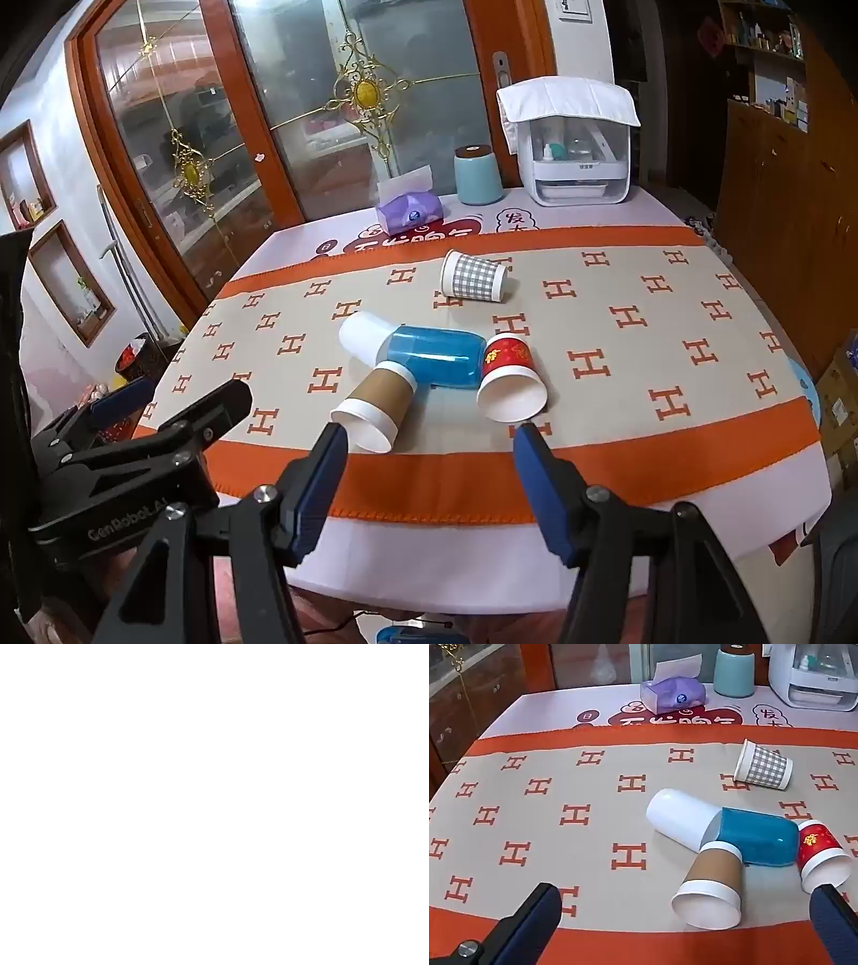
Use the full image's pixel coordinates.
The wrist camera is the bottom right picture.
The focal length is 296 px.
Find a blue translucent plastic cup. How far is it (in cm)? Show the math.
Location: (760, 835)
Endpoints: (746, 863), (755, 812)
Size in pixels = √((755 − 746)² + (863 − 812)²) = 52 px
True size ≈ 6.4 cm
Distance from the camera = focal length × true size ÷ size in pixels = 296 × 6.4 ÷ 52 = 36.4 cm
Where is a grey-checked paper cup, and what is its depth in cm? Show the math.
Location: (763, 766)
Endpoints: (759, 786), (768, 749)
Size in pixels = √((768 − 759)² + (786 − 749)²) = 38 px
True size ≈ 6.2 cm
Distance from the camera = focal length × true size ÷ size in pixels = 296 × 6.2 ÷ 38 = 48.3 cm
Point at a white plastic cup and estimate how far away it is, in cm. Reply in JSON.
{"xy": [678, 817], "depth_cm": 37.1}
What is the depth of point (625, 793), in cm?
47.2
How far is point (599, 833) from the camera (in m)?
0.41
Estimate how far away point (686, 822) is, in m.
0.36
